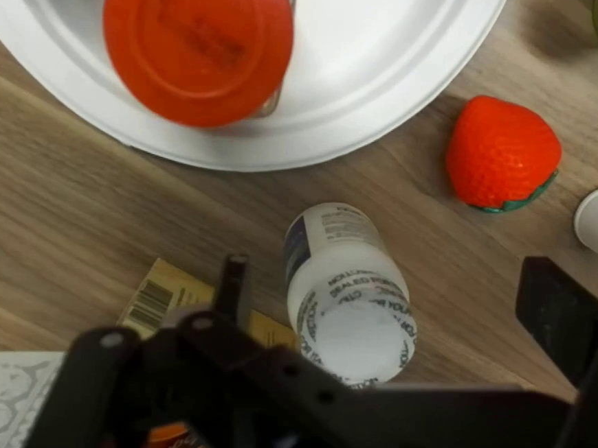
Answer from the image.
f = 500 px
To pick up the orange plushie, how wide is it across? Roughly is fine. Around 44 mm
